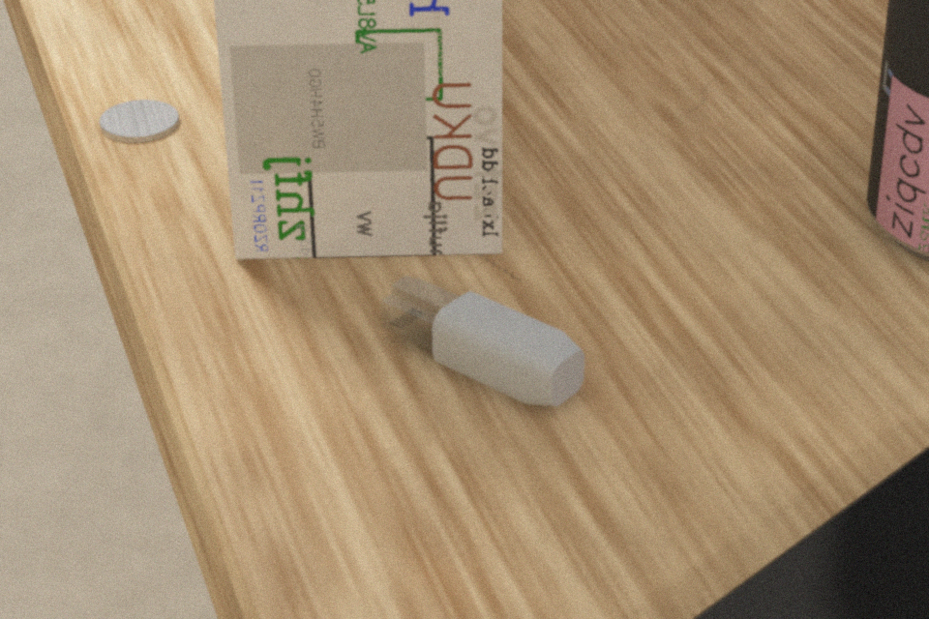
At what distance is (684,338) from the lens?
43.2 cm

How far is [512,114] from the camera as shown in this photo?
0.517 m

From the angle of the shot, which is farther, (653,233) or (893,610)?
(653,233)

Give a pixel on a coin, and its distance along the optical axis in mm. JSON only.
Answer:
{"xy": [139, 121], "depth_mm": 512}

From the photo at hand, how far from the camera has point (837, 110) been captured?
517 millimetres

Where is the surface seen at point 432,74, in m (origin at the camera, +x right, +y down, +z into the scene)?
(-0.007, -0.050, 0.435)

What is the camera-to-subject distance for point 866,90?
0.526 meters

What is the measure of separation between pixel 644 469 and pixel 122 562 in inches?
50.41

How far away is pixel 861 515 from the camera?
1.209 ft

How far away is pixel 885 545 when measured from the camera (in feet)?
1.186

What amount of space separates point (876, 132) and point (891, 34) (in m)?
0.026

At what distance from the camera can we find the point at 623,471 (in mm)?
393

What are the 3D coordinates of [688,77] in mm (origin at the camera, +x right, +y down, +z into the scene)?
(58, -60, 534)

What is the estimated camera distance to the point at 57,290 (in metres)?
1.964

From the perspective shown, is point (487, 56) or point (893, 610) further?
point (487, 56)

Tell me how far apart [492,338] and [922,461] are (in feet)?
0.287

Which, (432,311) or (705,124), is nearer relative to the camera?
(432,311)

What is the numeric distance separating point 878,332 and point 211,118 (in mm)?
181
